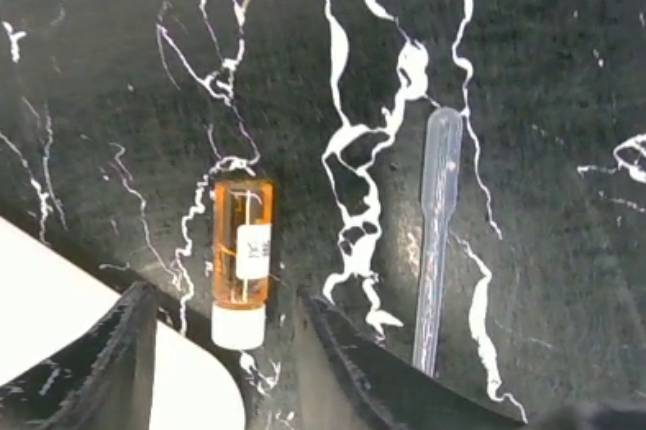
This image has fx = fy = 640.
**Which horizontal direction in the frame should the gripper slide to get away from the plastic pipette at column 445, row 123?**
Left.

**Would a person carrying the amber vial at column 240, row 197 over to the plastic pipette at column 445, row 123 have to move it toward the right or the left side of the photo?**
Right.

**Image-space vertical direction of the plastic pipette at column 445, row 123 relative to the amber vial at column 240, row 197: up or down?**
Up.

